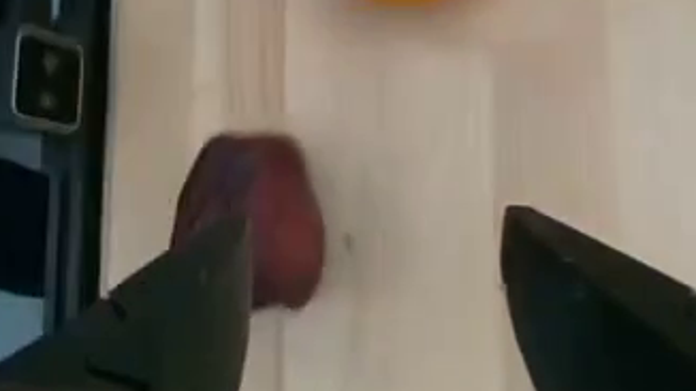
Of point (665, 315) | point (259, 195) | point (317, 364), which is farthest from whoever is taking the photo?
point (317, 364)

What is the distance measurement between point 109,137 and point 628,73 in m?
0.24

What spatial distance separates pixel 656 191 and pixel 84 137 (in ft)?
0.85

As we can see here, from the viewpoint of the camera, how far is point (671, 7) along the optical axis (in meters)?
0.28

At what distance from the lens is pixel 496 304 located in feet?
0.96

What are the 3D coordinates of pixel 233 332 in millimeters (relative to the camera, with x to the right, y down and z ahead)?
(-15, 18, 93)

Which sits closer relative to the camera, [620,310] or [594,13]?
[620,310]

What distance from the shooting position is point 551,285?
0.09 meters

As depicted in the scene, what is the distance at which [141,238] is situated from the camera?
1.095 ft

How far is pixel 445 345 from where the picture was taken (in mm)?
298

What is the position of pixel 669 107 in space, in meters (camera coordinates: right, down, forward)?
(0.128, -0.035, 0.279)

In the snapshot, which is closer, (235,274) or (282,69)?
(235,274)

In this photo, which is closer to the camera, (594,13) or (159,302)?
(159,302)

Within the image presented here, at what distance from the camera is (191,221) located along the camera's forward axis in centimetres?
27.5

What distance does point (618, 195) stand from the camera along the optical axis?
0.928 feet

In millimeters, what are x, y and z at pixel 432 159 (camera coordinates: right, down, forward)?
(36, -16, 301)

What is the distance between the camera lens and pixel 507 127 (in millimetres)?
294

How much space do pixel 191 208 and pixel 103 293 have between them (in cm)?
9.4

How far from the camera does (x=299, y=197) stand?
283 mm

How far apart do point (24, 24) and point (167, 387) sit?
28.2 centimetres

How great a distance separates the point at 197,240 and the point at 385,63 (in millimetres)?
228

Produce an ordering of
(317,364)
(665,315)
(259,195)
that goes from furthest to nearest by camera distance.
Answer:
1. (317,364)
2. (259,195)
3. (665,315)

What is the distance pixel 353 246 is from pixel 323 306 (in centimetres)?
2.9
